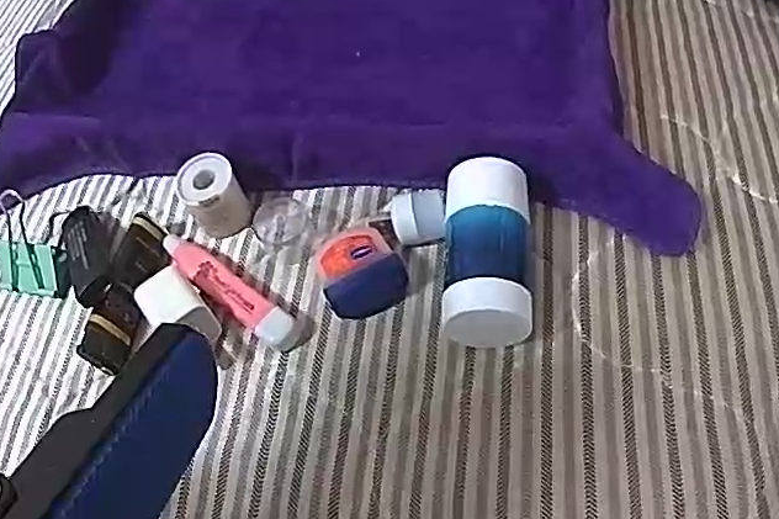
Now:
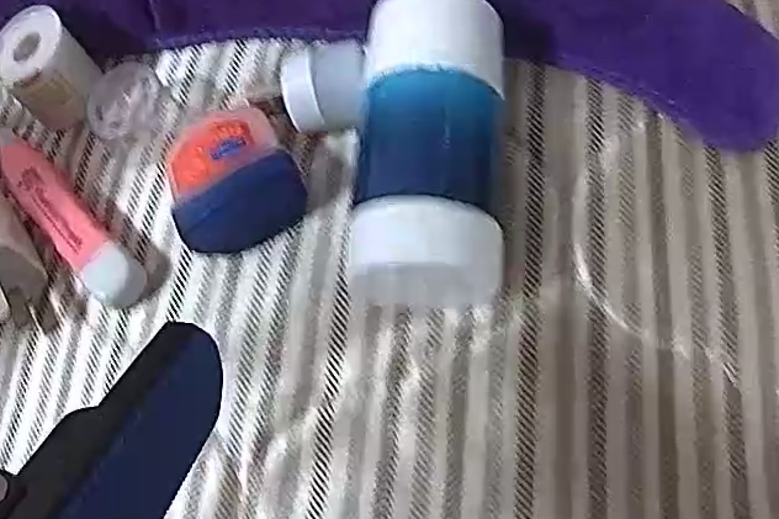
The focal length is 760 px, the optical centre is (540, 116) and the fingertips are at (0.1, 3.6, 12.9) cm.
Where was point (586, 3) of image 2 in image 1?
[576, 168]
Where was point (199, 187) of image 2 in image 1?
[342, 275]
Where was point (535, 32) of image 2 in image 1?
[545, 185]
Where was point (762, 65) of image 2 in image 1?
[686, 206]
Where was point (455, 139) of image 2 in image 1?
[506, 247]
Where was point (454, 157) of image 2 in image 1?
[505, 257]
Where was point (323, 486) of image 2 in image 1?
[424, 452]
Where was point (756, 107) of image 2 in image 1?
[682, 231]
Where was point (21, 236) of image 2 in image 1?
[203, 305]
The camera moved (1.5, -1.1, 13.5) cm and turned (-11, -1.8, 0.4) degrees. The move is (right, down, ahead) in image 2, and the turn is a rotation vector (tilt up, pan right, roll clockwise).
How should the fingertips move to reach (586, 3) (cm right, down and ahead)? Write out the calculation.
Same point in image 1: (576, 168)
Lens distortion: too large to triangulate
Depth ≈ 19.6 cm
Right of the camera = (x - centre x) × depth / focal length = (586 - 540) × 19.6 / 760 = 1.2 cm
Down from the camera = (y - centre y) × depth / focal length = (3 - 116) × 19.6 / 760 = -2.9 cm
From the fingertips = (right, down, depth) - fingertips = (1.2, -2.9, 19.6) - (0.1, 3.6, 12.9) = (1.1, -6.5, 6.7) cm
Is that point where the fingertips would close? no
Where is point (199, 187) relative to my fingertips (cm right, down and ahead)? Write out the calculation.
Same point in image 1: (342, 275)
Lens distortion: too large to triangulate
Depth ≈ 18.0 cm
Right of the camera ≈ -8.7 cm
Down from the camera ≈ 1.8 cm
From the fingertips = (right, down, depth) - fingertips = (-8.7, 1.8, 18.0) - (0.1, 3.6, 12.9) = (-8.8, -1.8, 5.1) cm
Is that point where the fingertips would close? no
